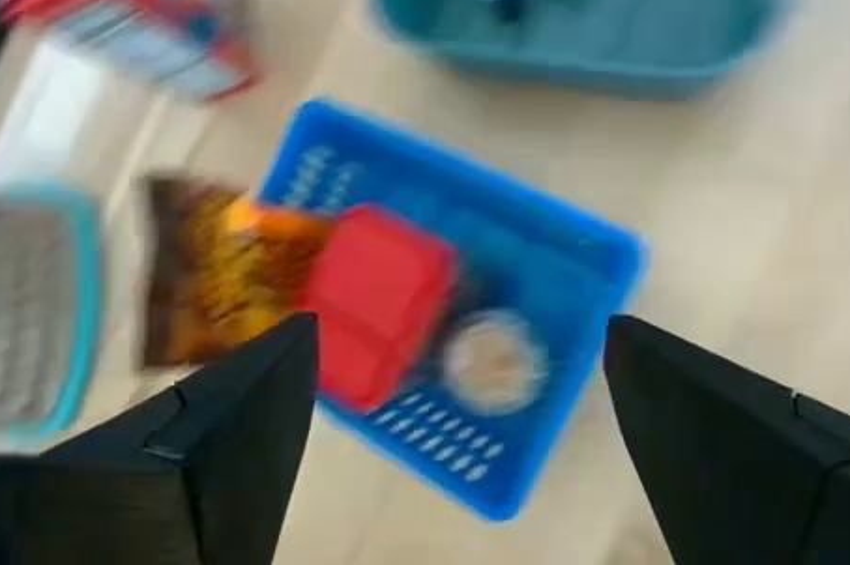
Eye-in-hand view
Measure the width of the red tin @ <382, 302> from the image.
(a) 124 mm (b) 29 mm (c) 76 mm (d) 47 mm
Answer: d
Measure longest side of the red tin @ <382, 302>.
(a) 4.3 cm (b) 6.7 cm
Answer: b
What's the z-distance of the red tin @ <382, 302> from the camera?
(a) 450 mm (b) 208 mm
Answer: b
